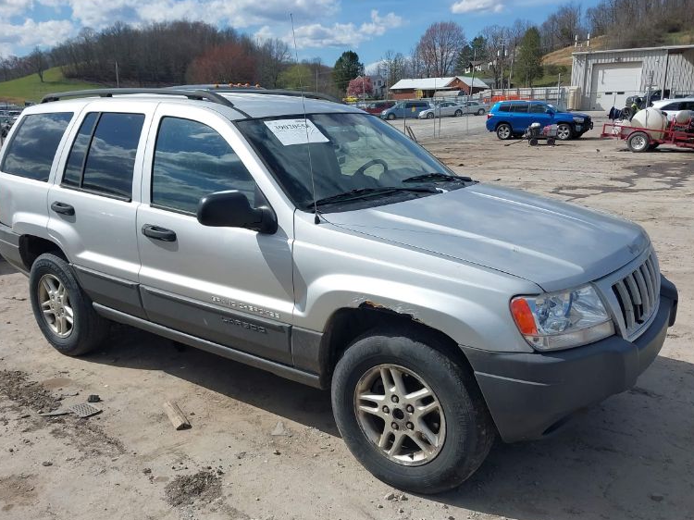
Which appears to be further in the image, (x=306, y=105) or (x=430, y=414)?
(x=306, y=105)

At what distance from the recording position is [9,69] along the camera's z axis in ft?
184

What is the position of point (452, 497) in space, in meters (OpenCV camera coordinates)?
(0.52, 1.17, 3.14)

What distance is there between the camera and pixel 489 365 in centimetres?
274

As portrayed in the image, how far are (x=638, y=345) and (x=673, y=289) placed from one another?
969 millimetres

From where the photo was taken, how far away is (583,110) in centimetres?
5403

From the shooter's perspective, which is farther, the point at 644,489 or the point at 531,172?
the point at 531,172

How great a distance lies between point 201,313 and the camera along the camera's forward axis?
3780 mm

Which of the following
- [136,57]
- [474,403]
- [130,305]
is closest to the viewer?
[474,403]

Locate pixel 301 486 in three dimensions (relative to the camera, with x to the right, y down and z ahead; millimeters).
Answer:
(-233, 1152, 3251)

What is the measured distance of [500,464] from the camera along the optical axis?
11.2ft

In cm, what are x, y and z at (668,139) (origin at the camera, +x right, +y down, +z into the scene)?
(1081, -406, 2175)

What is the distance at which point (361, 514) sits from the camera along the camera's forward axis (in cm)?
301

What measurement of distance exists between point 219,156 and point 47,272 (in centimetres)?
204

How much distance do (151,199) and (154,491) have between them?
173cm

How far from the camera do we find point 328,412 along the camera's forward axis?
13.3 feet

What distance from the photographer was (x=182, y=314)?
3897 mm

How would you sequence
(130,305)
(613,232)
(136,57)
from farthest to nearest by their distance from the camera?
1. (136,57)
2. (130,305)
3. (613,232)

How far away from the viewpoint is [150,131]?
4.06 m

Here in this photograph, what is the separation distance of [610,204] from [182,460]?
10.3m

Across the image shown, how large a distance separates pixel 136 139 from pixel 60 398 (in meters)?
1.81

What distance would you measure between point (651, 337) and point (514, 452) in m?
0.96

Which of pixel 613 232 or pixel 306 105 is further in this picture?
pixel 306 105
